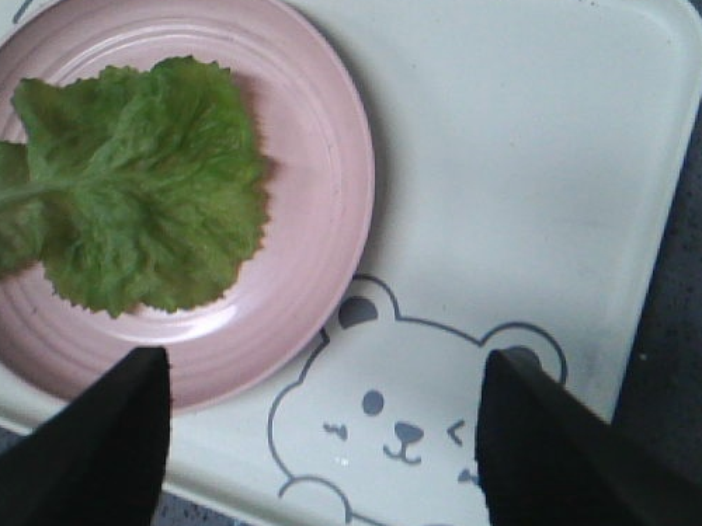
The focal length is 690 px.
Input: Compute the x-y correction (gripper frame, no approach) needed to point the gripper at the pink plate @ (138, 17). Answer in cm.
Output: 8.6 cm to the left, 4.5 cm up
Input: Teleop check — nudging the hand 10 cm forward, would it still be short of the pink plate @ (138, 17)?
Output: yes
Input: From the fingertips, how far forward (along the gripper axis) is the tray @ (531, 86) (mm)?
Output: 191 mm
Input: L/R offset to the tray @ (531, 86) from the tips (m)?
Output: 0.086 m to the right
